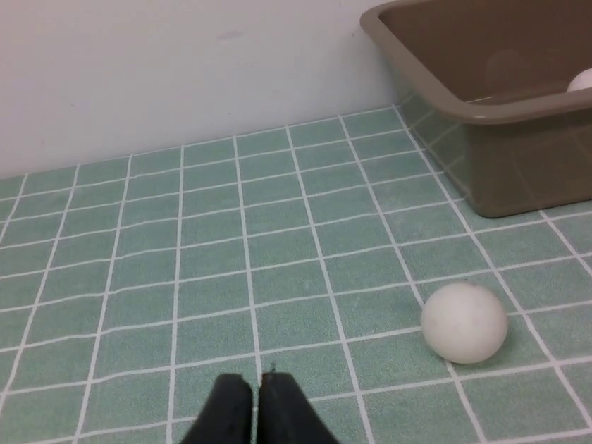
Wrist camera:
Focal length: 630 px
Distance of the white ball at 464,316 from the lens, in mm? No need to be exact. The white ball at 464,316 appears at a camera distance of 305 mm.
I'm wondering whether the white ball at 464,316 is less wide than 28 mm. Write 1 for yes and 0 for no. 0
